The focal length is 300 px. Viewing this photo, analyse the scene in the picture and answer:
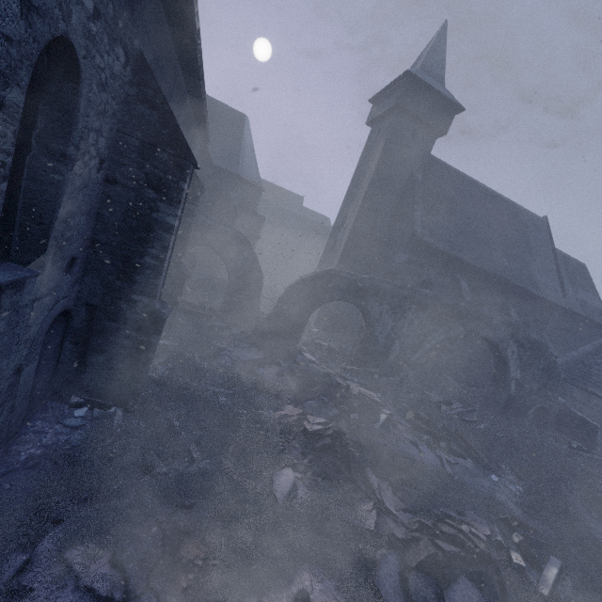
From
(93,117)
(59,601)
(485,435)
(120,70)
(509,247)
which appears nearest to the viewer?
(59,601)

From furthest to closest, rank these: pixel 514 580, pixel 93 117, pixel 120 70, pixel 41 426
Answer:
pixel 514 580 → pixel 41 426 → pixel 120 70 → pixel 93 117

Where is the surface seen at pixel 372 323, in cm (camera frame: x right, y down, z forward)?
(310, 95, 1298)

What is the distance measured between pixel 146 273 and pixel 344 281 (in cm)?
829

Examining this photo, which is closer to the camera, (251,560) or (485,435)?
(251,560)

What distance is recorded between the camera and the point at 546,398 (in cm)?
1562

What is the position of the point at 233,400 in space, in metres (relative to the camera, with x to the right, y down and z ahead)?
(-1.65, 2.44, 7.41)

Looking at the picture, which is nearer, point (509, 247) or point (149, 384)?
point (149, 384)

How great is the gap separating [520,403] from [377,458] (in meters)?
12.7

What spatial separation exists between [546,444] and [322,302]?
39.9 ft

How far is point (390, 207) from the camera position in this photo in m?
18.6

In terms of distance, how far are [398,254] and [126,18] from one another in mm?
14920

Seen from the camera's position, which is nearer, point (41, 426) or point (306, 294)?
point (41, 426)

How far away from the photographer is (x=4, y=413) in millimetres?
4180

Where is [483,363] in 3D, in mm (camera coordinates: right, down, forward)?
(11867, 4078, 19625)

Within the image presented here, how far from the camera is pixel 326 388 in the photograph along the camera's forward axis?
30.8 ft

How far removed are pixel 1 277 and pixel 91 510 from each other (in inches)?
119

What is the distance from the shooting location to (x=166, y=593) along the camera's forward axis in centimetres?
316

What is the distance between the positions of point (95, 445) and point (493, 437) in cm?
1283

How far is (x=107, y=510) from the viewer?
13.4 ft

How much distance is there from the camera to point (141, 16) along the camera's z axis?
4402 millimetres

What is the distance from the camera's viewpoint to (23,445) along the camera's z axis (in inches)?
182

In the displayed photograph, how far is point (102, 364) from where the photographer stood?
573cm
